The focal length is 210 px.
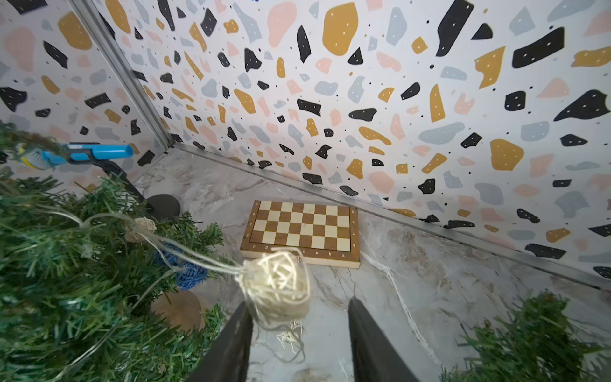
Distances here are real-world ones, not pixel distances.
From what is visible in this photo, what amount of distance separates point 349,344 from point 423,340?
0.122 m

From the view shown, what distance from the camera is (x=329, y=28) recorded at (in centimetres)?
33.1

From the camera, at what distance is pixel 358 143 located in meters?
0.449

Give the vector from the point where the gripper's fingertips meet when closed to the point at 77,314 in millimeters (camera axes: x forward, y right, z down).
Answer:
(64, -167, 36)

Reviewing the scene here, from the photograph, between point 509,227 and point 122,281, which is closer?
point 122,281

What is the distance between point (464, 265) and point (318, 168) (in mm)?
360

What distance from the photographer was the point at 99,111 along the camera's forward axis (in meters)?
0.563

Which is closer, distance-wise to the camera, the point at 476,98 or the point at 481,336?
the point at 481,336

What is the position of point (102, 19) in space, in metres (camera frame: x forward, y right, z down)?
(0.499, -0.464, -0.371)

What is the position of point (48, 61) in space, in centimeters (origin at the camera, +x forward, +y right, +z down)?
(46.3, -54.7, -25.9)

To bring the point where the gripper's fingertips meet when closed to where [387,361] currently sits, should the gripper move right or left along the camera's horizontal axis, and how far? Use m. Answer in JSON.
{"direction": "right", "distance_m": 0.025}

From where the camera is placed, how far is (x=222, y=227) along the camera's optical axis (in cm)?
50.3

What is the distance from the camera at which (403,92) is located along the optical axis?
1.147 feet

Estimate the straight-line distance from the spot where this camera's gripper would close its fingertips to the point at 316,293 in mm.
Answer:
336

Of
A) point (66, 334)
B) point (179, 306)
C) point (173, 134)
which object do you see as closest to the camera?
point (66, 334)

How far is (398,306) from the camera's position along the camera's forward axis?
1.258 feet

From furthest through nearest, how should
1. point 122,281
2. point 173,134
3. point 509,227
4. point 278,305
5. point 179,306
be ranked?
point 173,134
point 509,227
point 179,306
point 122,281
point 278,305

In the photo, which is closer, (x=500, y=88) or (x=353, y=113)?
(x=500, y=88)

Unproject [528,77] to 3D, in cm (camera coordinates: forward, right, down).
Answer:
(27.7, 29.6, -13.6)

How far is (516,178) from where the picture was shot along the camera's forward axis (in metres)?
0.365

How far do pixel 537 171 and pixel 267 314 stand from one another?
47.4 centimetres

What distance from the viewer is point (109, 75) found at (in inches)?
22.07

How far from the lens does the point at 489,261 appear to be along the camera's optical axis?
425 millimetres

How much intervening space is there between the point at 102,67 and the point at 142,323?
0.636 meters

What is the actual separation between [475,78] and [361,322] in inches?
14.45

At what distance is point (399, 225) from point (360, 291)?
17.3 cm

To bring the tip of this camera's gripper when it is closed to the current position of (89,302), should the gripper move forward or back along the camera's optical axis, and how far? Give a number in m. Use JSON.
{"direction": "forward", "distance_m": 0.065}
